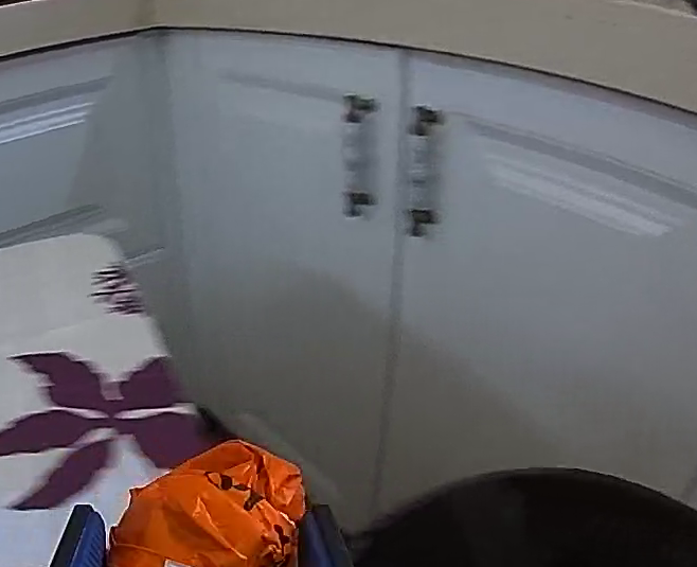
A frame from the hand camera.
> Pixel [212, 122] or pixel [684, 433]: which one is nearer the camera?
Pixel [684, 433]
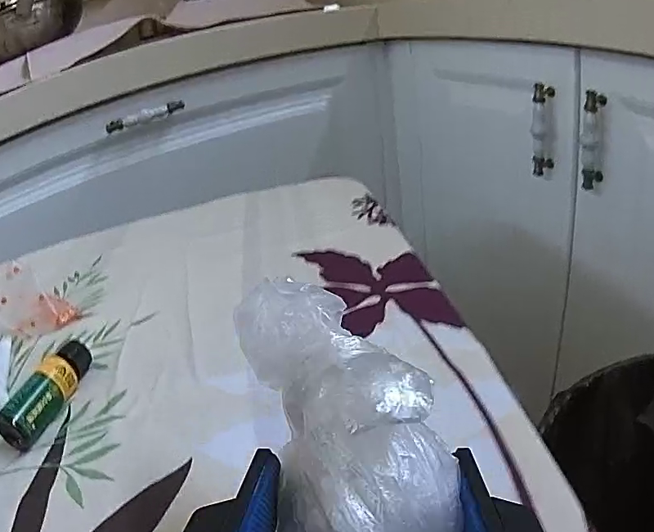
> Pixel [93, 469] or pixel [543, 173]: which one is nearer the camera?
Pixel [93, 469]
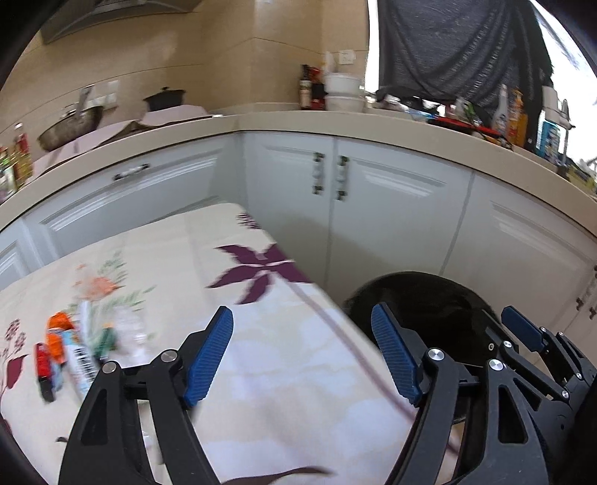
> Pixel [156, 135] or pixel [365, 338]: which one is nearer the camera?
Pixel [365, 338]
